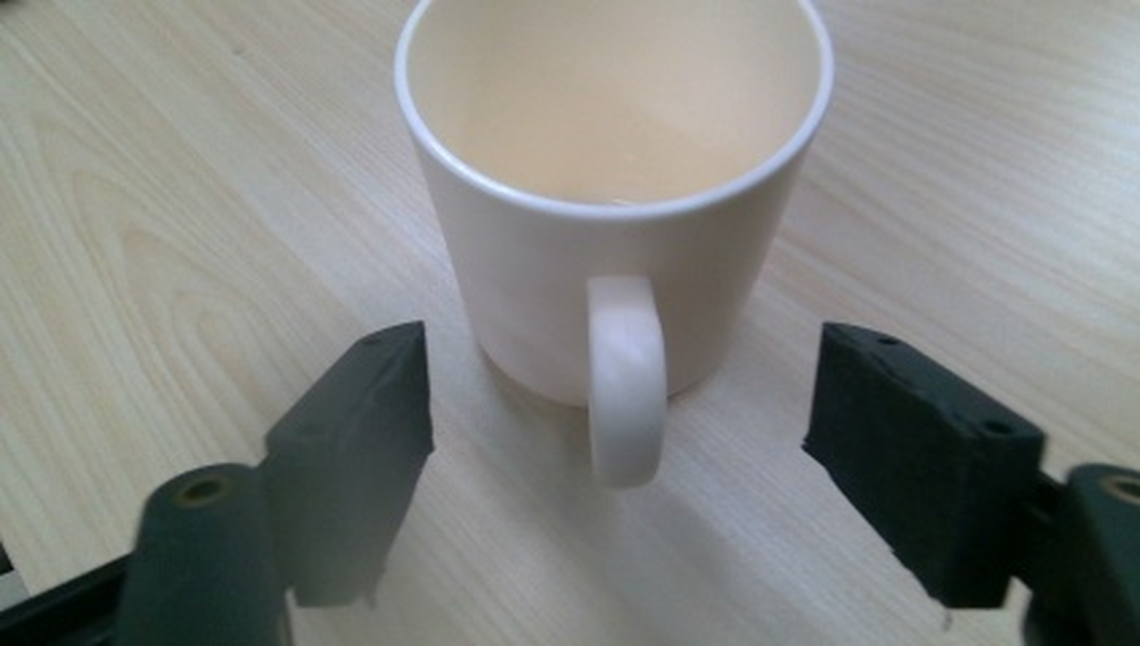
> So to get the handle to the cream mug, are we moving it closer to the camera or farther from the camera?
farther
> Relative to the cream mug, is the handle up or down in the image?
down
> So the gripper opens to 3 cm. Is the handle narrow enough for it?
Yes.
